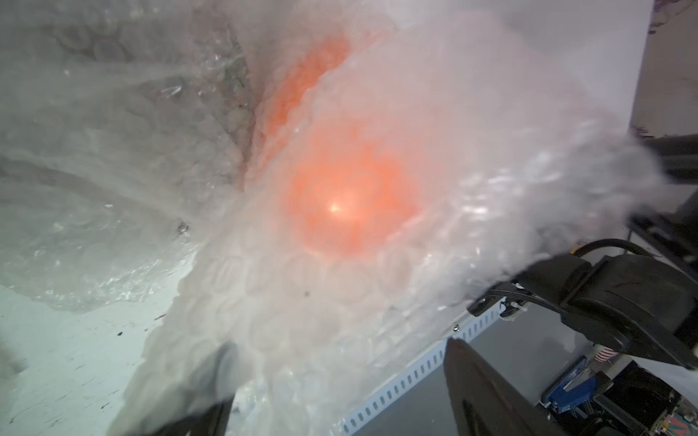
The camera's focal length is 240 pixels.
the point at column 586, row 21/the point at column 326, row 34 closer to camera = The point at column 326, row 34.
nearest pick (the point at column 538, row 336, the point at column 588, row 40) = The point at column 588, row 40.
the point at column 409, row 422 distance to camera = 0.358 meters.
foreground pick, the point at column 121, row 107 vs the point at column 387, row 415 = The point at column 121, row 107.
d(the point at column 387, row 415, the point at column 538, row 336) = 0.323 meters.
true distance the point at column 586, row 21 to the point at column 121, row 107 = 0.406 meters.
